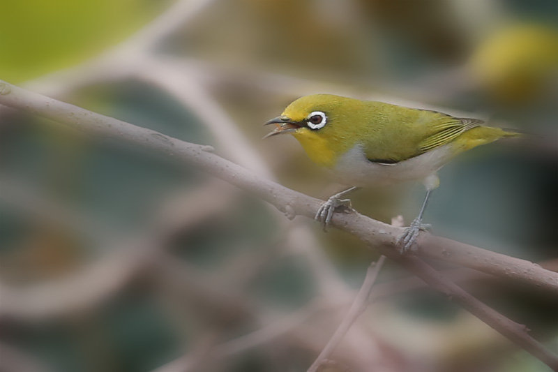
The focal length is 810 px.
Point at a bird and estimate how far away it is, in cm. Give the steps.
Pixel: (379, 146)
Edge pixels: (266, 135), (517, 135)
Size in the image = 517 − 266 = 251 px
Actual size ≈ 10.2 cm
Distance from the camera = focal length × actual size ÷ size in the image = 810 × 10.2 ÷ 251 = 32.9 cm
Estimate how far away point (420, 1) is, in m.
0.362
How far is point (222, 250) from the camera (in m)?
0.337
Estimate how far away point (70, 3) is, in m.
0.345
